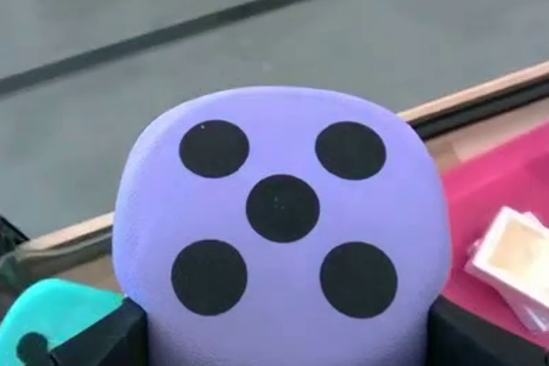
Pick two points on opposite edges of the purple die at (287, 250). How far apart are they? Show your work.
Real size: about 7.5 cm
Opposite edges: (113, 250), (450, 250)
Size in pixels = 450 - 113 = 337 px
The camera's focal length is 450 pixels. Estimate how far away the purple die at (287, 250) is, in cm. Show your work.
Depth = focal length * real size / size in pixels = 450 * 7.5 / 337 = 10.0 cm
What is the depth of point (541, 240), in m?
0.379
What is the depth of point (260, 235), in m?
0.099
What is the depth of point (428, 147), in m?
0.465
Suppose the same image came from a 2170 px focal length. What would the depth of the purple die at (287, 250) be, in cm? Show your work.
Depth = focal length * real size / size in pixels = 2170 * 7.5 / 337 = 48.3 cm
